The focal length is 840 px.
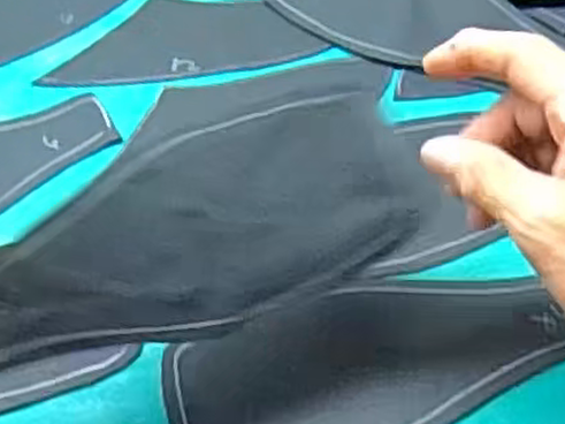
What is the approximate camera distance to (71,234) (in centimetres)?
32.7

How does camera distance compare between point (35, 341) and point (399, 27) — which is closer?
point (35, 341)

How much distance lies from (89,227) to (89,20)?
9.12 inches

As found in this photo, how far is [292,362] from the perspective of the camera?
0.391 m

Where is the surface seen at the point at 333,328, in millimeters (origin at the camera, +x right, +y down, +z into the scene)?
(23, 54, 397)

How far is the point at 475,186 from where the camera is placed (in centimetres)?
30.9

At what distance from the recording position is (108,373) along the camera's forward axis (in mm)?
389

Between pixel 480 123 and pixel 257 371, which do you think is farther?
pixel 257 371

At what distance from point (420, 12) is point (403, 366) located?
0.212 meters

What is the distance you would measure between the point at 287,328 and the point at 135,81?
178 mm

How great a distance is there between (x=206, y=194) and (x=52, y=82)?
0.195 meters

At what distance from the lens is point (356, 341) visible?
1.294ft

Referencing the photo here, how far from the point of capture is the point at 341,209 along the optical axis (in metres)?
0.353

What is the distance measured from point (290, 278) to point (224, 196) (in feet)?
0.142

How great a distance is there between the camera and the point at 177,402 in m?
0.383

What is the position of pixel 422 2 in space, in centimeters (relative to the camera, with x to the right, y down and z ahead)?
(8.2, -12.2, 48.9)

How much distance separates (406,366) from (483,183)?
0.380 feet

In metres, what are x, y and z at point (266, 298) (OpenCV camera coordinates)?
(-0.007, 0.035, 0.346)

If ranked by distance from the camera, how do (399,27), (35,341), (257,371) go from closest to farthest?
(35,341)
(257,371)
(399,27)

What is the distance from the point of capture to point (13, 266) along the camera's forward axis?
0.320 meters

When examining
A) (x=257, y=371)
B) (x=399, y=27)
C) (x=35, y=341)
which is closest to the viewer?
(x=35, y=341)

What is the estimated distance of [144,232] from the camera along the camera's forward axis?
1.087 ft
